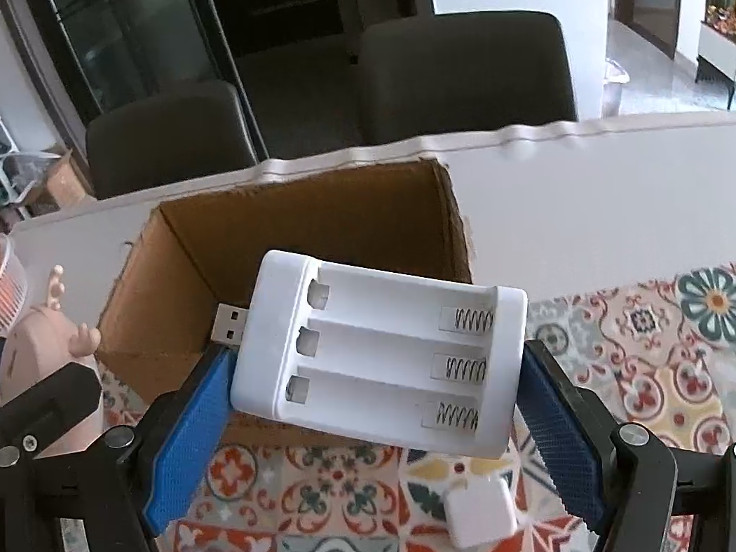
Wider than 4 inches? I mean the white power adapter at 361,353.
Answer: Nope.
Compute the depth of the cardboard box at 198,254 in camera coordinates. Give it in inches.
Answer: 14.1
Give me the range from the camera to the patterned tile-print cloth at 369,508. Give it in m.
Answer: 0.269
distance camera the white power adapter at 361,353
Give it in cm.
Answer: 11.1
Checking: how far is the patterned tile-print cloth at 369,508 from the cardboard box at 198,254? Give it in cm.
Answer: 25.2
